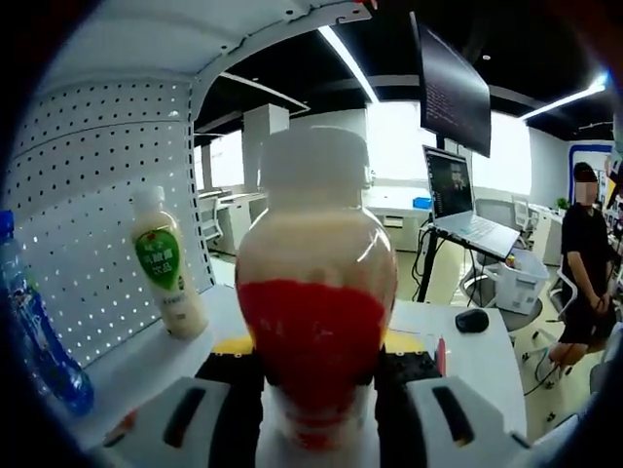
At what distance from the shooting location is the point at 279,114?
3.664 m

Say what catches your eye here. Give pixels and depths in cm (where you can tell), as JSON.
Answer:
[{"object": "person", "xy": [589, 263]}, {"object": "laptop", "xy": [467, 210], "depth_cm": 64.3}, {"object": "bottle", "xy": [316, 292], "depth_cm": 5.8}, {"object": "pegboard", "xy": [96, 214]}, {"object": "mouse", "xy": [472, 321], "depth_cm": 35.4}, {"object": "green label", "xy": [170, 278], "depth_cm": 17.1}]

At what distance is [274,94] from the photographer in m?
3.005

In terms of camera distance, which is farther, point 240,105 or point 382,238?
point 240,105

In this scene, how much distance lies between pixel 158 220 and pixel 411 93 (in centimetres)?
445.4

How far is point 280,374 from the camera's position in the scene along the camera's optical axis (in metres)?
0.068

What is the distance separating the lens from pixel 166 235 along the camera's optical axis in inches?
6.53

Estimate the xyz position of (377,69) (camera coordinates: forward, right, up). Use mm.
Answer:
(2467, 983, 2784)

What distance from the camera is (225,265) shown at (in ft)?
2.472

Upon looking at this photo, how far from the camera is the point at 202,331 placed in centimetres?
20.4

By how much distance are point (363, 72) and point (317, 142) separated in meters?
3.300

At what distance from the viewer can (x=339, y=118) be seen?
4.064 m

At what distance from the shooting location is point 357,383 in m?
0.069

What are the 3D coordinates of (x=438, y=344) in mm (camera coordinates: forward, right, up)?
(168, 127, -113)

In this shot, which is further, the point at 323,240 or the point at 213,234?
the point at 213,234

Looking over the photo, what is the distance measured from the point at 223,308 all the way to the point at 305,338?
240 millimetres

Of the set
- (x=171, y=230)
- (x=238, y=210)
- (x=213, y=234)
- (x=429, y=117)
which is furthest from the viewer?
(x=238, y=210)

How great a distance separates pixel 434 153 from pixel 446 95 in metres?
0.202
